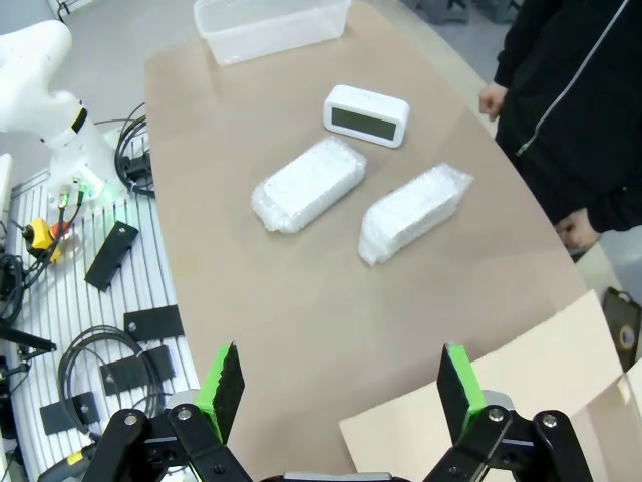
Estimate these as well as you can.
Guess the length of the clock. (Unit: centimeters) Round it. Answer: 14
How far does the camera sit from the clock? (Unit: centimeters) Round it. Answer: 54
